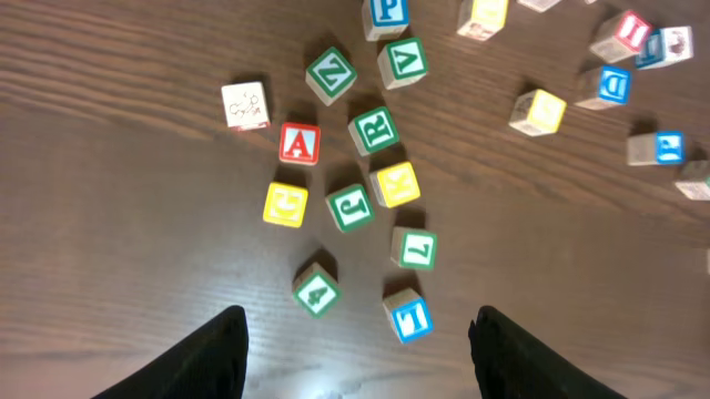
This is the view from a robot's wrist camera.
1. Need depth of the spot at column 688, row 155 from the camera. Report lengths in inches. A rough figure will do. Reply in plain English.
Somewhere near 15 inches.
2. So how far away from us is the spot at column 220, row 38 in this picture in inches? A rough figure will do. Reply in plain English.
Roughly 12 inches.
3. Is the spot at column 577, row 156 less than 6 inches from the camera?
Nope
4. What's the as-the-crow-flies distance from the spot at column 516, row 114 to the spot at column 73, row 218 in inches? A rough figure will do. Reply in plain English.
My estimate is 15 inches.
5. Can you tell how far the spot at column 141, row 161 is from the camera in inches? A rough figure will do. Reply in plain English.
Looks like 11 inches.
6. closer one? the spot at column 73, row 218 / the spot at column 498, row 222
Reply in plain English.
The spot at column 73, row 218.
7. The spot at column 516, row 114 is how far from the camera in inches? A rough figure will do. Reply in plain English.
The spot at column 516, row 114 sits about 13 inches away.
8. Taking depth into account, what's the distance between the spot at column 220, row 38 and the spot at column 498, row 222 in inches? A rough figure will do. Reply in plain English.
Roughly 12 inches in a straight line.
